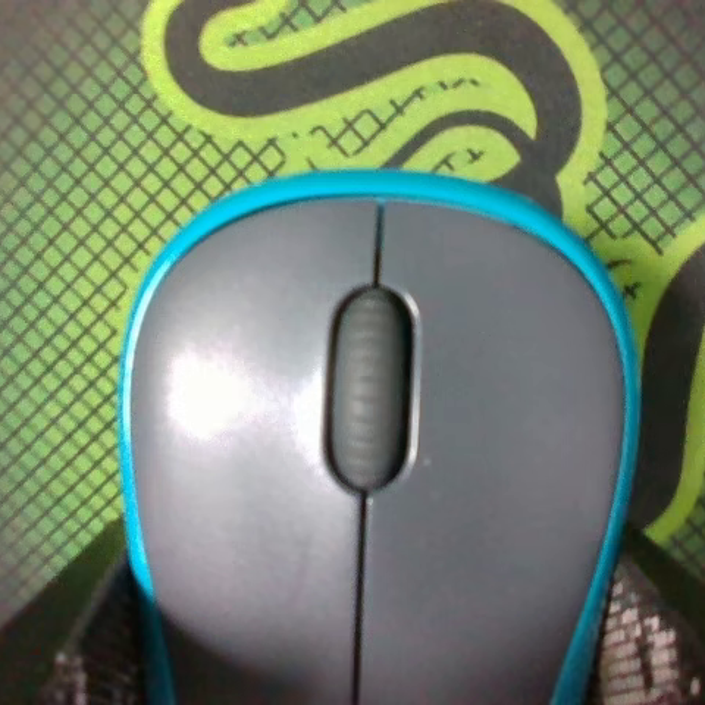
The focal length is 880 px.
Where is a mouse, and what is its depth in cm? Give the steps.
Position in the image: (379, 381)
Edges: (119, 437), (636, 437)
Apparent size = 636 - 119 = 517 px
True size ≈ 6.1 cm
Depth = focal length * true size / apparent size = 880 * 6.1 / 517 = 10.4 cm
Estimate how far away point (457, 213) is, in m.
0.102
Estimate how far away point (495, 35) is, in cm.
13.7
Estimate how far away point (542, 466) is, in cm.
10.2
